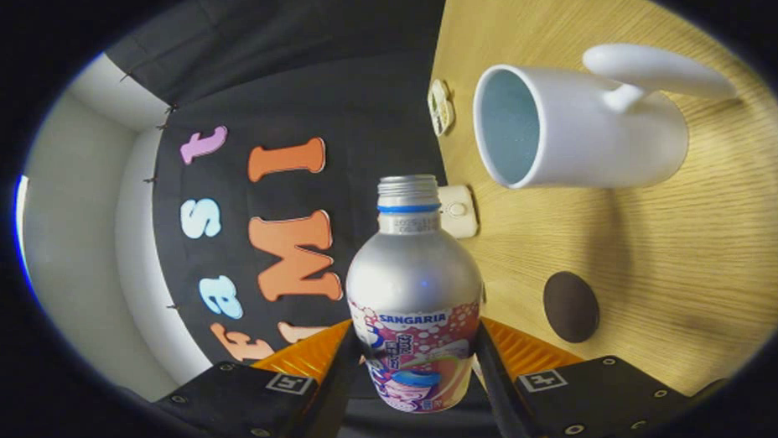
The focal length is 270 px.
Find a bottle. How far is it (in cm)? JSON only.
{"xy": [414, 283], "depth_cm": 9.6}
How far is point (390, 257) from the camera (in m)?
0.10
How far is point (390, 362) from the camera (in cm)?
10.5
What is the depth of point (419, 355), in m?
0.10
